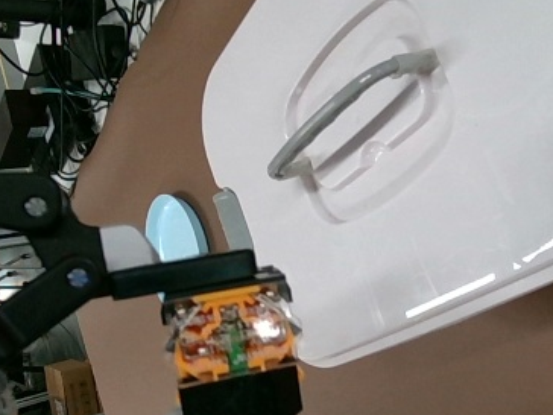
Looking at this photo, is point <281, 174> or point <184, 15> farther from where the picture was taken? Point <184, 15>.
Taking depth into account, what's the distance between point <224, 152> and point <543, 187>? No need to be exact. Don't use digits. Twenty-six centimetres.
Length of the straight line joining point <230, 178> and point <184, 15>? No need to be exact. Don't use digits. Forty-three centimetres.
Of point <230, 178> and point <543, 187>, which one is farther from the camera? Point <230, 178>.
